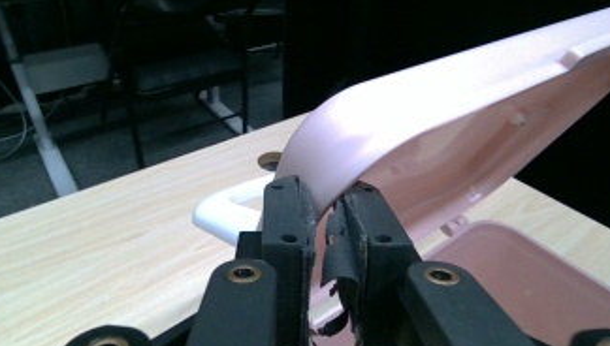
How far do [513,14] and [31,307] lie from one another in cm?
113.7

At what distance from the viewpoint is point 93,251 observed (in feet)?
1.364

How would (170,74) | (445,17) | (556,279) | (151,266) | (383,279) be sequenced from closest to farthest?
(383,279) → (556,279) → (151,266) → (445,17) → (170,74)

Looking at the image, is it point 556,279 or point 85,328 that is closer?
point 556,279

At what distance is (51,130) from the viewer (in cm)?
173.3

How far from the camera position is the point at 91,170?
60.50 inches

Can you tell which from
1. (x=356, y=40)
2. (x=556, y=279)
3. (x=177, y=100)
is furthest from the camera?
(x=177, y=100)

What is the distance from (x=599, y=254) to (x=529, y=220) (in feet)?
0.250

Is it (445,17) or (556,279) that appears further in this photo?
(445,17)

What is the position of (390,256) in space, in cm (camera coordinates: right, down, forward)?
(1.6, 1.6, 7.8)

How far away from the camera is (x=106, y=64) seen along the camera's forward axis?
5.045 ft

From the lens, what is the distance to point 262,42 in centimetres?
254.1

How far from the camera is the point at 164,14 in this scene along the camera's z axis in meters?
1.154

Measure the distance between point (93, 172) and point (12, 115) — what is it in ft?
1.962

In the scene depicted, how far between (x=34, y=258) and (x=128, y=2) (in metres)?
0.801

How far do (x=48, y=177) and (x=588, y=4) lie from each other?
170.5 cm

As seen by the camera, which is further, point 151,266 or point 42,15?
point 42,15

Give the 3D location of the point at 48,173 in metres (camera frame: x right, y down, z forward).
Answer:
(-0.973, 0.003, 1.492)

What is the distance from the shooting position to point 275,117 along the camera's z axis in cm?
200.1

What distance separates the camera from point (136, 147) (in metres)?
1.337

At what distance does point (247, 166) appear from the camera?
0.560 m

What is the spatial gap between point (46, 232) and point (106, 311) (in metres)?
0.140

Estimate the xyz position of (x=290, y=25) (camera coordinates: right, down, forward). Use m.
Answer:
(-0.053, -0.534, 1.506)
